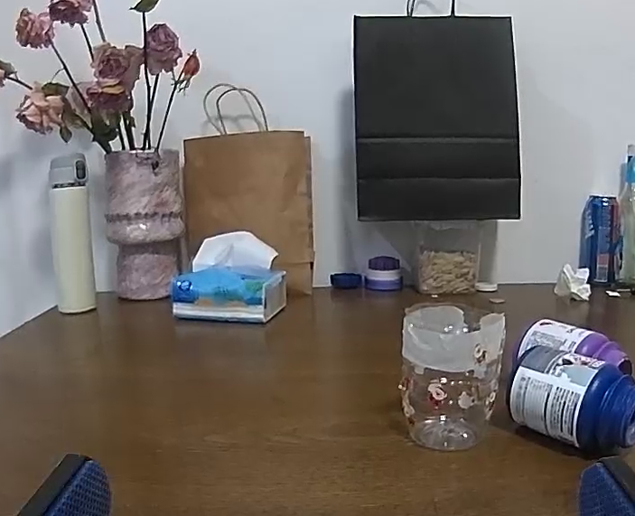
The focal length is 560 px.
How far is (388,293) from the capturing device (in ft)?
2.903

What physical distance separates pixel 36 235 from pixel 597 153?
3.439 feet

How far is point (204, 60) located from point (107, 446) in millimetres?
715

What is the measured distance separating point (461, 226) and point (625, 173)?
35.8 cm

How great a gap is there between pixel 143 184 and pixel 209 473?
57.5 cm

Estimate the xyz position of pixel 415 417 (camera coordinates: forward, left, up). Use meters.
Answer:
(0.364, -0.067, -0.108)

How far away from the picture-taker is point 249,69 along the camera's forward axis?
905mm

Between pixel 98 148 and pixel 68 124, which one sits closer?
pixel 68 124

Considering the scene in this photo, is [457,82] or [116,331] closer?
[116,331]

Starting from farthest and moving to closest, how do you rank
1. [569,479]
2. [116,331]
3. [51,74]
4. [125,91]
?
[51,74]
[125,91]
[116,331]
[569,479]

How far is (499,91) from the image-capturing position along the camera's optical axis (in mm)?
782

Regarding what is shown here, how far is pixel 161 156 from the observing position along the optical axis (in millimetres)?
822

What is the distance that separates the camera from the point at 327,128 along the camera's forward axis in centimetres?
92.2

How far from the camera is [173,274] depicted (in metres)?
0.882

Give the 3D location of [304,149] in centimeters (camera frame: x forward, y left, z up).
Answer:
(89.4, 2.1, 17.6)

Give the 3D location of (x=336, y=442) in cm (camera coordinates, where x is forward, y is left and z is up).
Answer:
(37.8, -1.3, -12.9)

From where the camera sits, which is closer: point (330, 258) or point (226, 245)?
point (226, 245)

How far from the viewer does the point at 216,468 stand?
13.48 inches

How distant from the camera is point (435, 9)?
0.889 metres

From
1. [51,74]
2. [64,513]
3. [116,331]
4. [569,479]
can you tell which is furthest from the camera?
[51,74]

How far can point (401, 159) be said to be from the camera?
0.813 m

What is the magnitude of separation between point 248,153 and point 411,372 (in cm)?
59.1

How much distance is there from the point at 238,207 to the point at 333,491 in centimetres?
62.1
